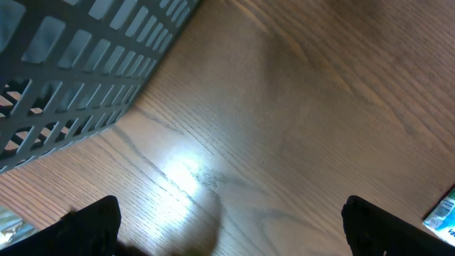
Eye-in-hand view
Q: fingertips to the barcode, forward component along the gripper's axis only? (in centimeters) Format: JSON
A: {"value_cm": 16}
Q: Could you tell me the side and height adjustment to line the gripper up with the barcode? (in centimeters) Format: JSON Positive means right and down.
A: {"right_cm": 28, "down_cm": 16}
